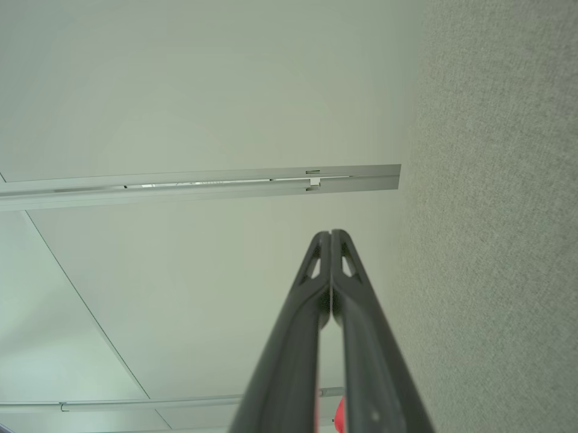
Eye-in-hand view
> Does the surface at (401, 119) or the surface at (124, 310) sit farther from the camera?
Looks like the surface at (124, 310).
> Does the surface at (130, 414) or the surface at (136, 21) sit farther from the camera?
Looks like the surface at (130, 414).
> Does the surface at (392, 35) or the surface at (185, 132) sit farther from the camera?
Looks like the surface at (185, 132).
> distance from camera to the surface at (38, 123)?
Close to 0.707 m.
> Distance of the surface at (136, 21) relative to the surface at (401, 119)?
Somewhere around 0.579 m.
